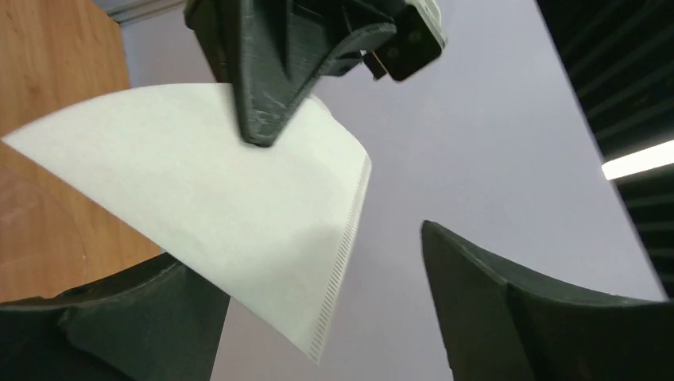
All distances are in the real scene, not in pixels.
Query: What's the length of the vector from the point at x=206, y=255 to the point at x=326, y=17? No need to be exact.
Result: 129 millimeters.
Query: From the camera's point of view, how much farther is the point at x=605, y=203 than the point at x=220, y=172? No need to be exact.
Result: 598 millimeters.
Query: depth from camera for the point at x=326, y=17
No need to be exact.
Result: 169 millimeters.
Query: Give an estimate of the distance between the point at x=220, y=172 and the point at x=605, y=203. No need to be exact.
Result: 855 millimeters.
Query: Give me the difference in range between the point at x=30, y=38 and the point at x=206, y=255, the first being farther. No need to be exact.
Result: 428 millimeters.
